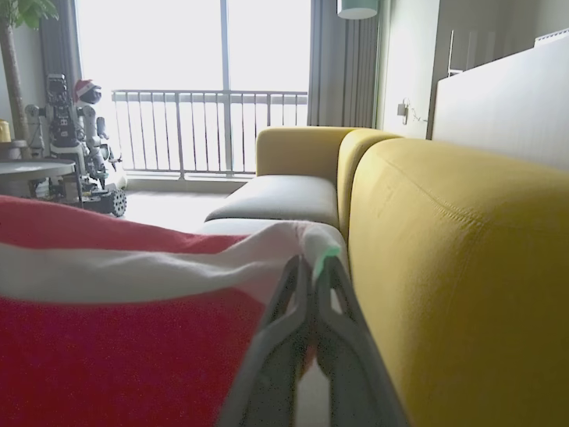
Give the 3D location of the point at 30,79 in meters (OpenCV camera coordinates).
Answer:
(-2.189, -1.156, 3.453)

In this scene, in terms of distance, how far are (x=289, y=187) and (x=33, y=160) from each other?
1822 millimetres

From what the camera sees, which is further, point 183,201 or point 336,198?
point 183,201

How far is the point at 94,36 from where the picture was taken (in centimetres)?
384.7

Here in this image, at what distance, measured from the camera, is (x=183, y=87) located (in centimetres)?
392.7

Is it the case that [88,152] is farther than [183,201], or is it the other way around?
[183,201]

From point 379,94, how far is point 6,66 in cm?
301.1

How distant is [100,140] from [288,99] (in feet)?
5.74

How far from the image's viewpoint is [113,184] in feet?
10.26

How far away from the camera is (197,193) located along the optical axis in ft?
12.81

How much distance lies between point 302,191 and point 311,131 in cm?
88.2

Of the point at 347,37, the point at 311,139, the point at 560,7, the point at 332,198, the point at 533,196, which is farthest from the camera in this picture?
the point at 347,37

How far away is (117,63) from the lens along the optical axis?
391.1 cm

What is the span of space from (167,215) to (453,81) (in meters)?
2.34

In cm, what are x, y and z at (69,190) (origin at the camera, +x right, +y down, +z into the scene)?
(-158.2, -16.5, 293.6)

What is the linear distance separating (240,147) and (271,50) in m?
0.98

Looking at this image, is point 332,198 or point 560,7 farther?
point 332,198

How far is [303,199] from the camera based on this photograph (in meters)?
1.81

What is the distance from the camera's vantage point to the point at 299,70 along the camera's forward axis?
3775 mm

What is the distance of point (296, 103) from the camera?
150.07 inches

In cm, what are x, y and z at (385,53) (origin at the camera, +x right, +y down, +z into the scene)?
(84.6, -133.4, 321.9)

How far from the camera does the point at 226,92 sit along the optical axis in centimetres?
388.6

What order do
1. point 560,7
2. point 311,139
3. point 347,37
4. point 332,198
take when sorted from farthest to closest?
point 347,37
point 311,139
point 332,198
point 560,7
